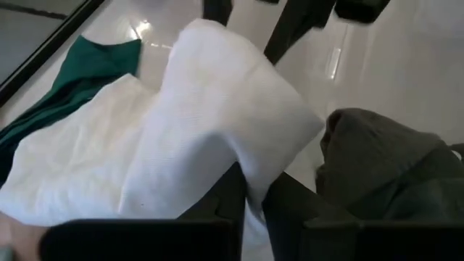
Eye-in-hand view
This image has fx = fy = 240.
Q1. Give the pixel coordinates of the white towel. Don't guess: give 'n/a' if it isn't shown.
A1. (250, 163)

